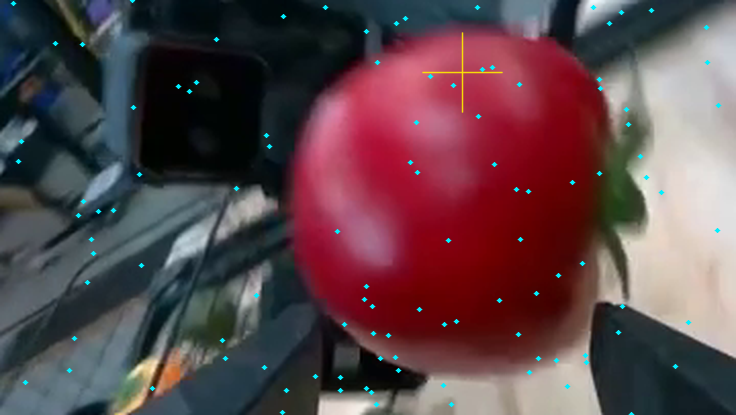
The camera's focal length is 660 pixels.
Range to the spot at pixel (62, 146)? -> Roughly 4483 millimetres
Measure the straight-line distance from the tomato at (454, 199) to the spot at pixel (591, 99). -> Roughly 35 millimetres
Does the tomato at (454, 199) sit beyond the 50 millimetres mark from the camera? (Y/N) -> Y
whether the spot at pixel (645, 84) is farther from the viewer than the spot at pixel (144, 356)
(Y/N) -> N
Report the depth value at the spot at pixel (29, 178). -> Roughly 4429 millimetres
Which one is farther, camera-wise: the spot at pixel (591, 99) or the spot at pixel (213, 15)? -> The spot at pixel (213, 15)
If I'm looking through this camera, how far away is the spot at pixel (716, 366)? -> Roughly 78 millimetres
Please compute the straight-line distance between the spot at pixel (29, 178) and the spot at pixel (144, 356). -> Roughly 4207 millimetres
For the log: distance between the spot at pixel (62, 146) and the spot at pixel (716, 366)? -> Roughly 4885 millimetres
